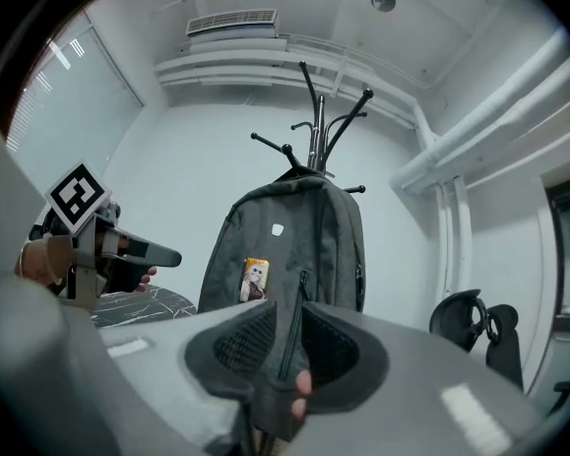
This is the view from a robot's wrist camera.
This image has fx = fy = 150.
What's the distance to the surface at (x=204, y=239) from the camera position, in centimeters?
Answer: 104.3 centimeters
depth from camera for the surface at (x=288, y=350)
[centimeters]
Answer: 18.2 centimeters
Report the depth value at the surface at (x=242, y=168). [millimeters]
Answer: 1157 millimeters
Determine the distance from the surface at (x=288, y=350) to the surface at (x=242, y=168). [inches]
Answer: 48.6 inches
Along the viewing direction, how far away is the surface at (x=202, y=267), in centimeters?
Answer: 100.5 centimeters
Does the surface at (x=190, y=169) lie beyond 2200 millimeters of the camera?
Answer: no
